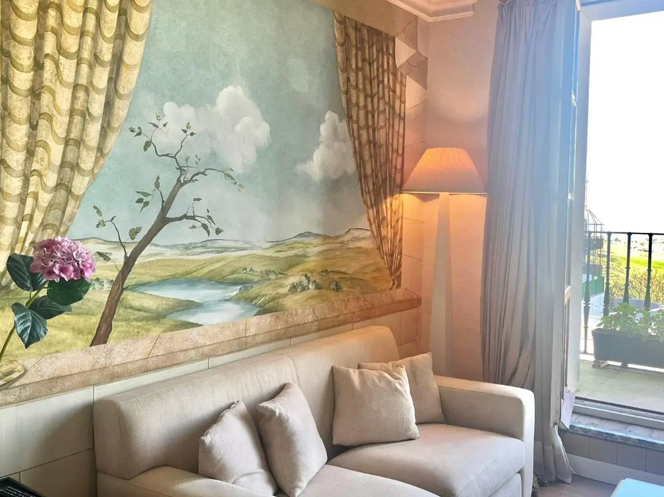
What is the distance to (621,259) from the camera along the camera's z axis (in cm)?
427

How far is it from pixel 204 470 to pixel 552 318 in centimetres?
221

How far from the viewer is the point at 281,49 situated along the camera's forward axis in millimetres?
3130

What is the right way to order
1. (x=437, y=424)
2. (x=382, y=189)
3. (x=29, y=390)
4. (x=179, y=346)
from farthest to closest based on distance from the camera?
(x=382, y=189), (x=437, y=424), (x=179, y=346), (x=29, y=390)

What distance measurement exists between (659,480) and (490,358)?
3.63 ft

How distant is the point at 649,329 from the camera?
416 cm

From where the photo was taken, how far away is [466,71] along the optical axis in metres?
4.10

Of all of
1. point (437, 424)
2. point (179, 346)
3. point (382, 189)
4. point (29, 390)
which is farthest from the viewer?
point (382, 189)

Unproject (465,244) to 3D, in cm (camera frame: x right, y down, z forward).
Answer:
(88, -3, 420)

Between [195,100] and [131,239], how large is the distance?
655 millimetres

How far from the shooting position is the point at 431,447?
2.90m

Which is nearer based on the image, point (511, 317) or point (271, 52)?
point (271, 52)

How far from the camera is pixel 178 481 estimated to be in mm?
2180

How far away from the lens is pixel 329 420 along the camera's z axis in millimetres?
3031

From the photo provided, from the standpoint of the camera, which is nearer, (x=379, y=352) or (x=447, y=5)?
(x=379, y=352)

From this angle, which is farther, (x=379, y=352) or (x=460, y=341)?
(x=460, y=341)

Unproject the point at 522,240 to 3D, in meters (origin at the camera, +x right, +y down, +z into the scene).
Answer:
(1.12, -0.05, 3.76)

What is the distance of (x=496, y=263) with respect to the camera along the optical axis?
12.7ft

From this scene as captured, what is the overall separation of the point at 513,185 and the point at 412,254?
2.68ft

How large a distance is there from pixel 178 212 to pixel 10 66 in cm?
83

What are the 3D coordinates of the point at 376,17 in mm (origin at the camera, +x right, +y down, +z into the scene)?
(265, -1359, 3759)

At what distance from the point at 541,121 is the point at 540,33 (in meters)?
0.51

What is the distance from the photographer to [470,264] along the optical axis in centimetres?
418
